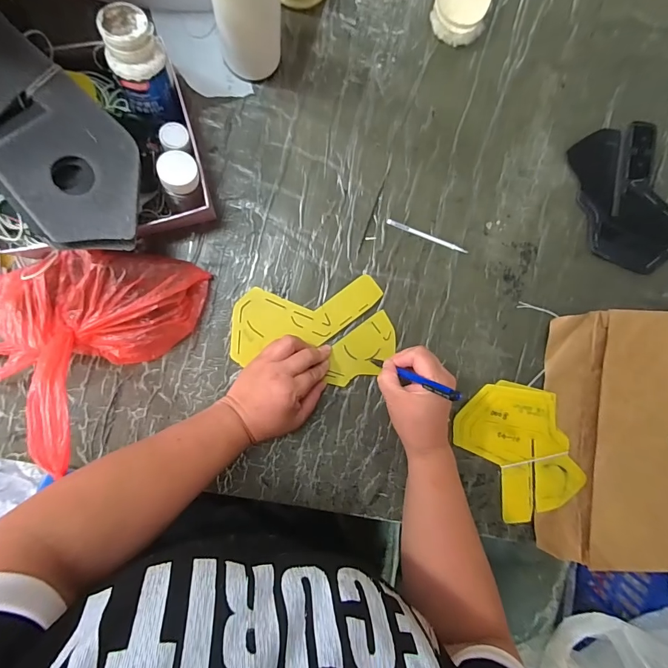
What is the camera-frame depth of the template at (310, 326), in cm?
46.8
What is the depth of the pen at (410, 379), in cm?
42.0
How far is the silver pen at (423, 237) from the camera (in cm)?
48.4
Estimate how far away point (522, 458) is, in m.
0.507
